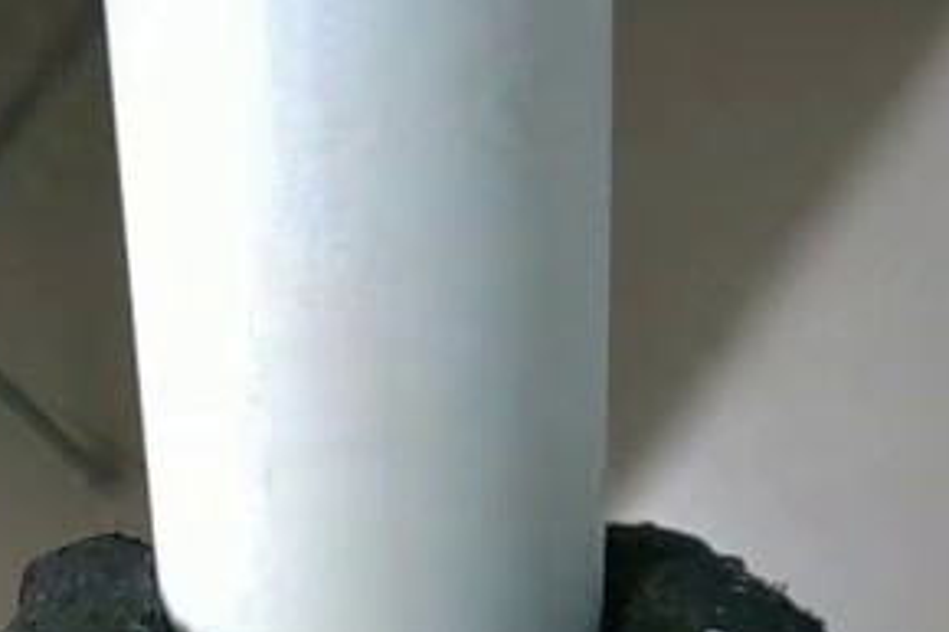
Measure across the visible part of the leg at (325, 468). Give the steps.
Actual span ≈ 2.8 cm
Endpoints: (148, 468), (603, 468)
Span in the image = 603 - 148 = 455 px
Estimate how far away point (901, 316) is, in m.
0.901
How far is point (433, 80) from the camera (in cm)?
6.9
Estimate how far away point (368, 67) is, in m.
0.068
